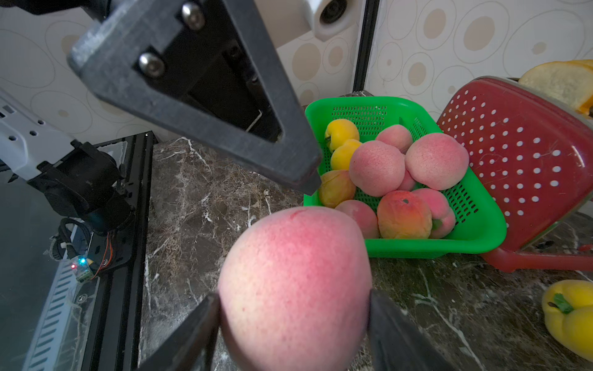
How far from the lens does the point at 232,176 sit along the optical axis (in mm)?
483

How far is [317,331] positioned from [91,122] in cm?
74.5

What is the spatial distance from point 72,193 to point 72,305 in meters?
0.155

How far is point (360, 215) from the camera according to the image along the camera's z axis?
30.3 centimetres

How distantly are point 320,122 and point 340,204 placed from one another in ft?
0.812

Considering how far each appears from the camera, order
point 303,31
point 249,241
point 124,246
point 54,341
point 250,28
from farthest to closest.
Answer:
point 124,246, point 54,341, point 303,31, point 249,241, point 250,28

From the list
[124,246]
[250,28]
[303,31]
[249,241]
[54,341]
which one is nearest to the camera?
[250,28]

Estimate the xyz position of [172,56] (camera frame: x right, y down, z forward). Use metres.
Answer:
(-0.044, -0.042, 0.074)

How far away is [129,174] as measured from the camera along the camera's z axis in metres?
0.492

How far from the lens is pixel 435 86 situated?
56.0 cm

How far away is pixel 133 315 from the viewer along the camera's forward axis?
29.7 centimetres

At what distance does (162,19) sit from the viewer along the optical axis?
2.72 inches

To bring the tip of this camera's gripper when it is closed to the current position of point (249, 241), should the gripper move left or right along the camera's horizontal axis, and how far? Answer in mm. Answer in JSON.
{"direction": "left", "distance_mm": 21}

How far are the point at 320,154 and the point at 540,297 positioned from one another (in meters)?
0.439

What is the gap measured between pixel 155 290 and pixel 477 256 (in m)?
0.518

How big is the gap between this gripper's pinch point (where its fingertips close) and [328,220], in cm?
3.8

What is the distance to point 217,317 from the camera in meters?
0.089

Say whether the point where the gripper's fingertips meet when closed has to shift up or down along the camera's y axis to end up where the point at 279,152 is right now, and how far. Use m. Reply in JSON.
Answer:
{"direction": "up", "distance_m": 0.061}

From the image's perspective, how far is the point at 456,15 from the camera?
1.561ft

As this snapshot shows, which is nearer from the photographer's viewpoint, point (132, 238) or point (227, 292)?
point (227, 292)

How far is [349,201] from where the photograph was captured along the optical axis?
32.6 cm

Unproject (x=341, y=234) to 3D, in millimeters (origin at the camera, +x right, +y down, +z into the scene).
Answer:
(21, 21, 93)

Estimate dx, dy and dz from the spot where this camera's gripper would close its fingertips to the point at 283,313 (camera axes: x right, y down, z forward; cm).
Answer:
(-0.5, -0.7, -2.0)

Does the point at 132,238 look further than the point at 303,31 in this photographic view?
Yes

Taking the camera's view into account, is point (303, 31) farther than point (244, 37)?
Yes

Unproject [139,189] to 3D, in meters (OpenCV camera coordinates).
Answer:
(-0.341, 0.011, 0.453)

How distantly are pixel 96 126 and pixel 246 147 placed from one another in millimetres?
713
